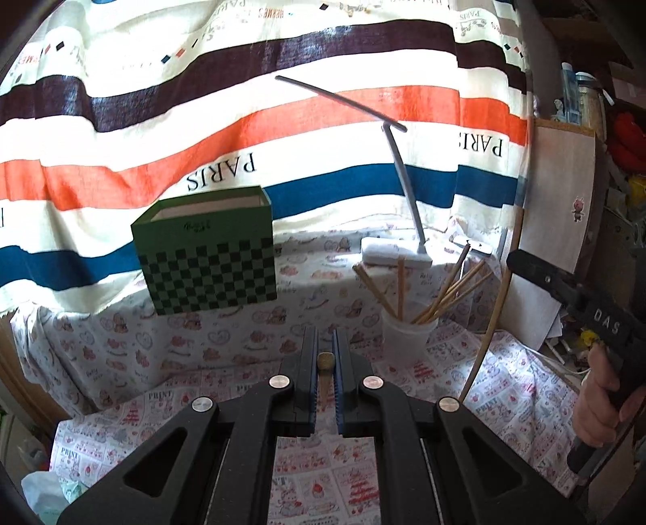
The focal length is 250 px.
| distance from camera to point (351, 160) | 0.407 meters |
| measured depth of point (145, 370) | 0.322 meters |
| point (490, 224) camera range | 0.383 meters |
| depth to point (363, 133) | 0.378 meters |
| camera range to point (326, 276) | 0.390 meters |
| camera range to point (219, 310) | 0.332 meters |
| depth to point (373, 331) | 0.463 meters |
